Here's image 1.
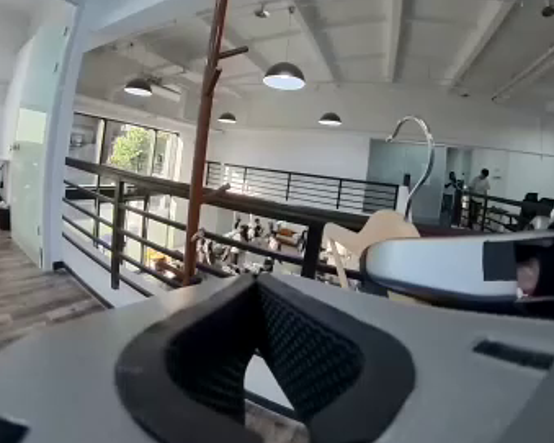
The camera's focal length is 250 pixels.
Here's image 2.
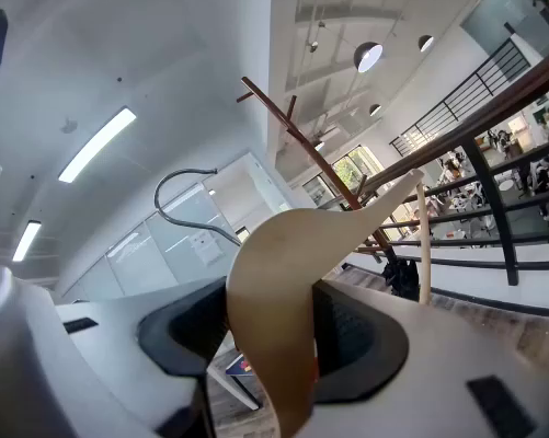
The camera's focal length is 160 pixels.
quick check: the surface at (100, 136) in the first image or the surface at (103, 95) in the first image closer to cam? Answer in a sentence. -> When the surface at (100, 136) in the first image and the surface at (103, 95) in the first image are compared by distance to the camera, the closer is the surface at (103, 95) in the first image.
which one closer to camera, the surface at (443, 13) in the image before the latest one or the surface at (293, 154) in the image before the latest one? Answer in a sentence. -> Of the surface at (443, 13) in the image before the latest one and the surface at (293, 154) in the image before the latest one, the one in front from the camera's view is the surface at (443, 13) in the image before the latest one.
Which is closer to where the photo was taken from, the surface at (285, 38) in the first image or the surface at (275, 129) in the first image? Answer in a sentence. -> Looking at the surface at (285, 38) in the first image and the surface at (275, 129) in the first image, what sits nearer the lens is the surface at (285, 38) in the first image.
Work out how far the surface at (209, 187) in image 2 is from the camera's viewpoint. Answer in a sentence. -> The surface at (209, 187) in image 2 appears at a camera distance of 259 centimeters.
